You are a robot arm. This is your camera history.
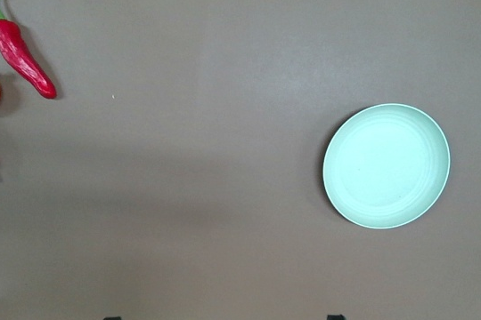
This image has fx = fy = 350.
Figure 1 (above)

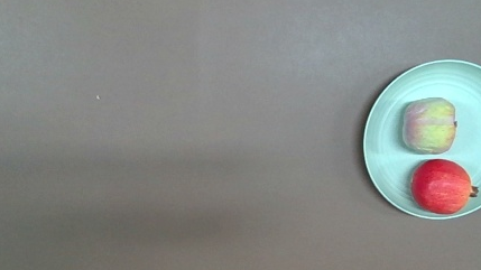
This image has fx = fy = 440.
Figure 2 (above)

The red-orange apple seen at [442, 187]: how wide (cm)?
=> 7.8
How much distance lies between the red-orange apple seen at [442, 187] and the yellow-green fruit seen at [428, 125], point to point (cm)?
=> 8.7
